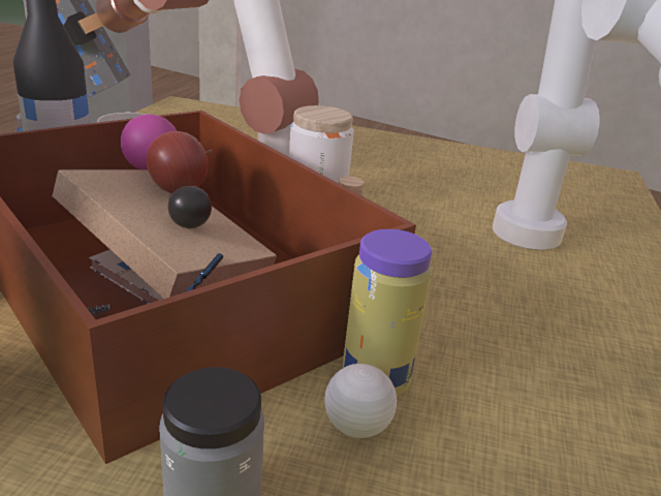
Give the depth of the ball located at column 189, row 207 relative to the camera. 23 inches.
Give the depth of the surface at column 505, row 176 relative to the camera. 41 inches.
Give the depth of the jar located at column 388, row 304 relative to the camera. 19 inches.
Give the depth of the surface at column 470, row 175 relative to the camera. 41 inches.
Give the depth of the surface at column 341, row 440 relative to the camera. 19 inches.
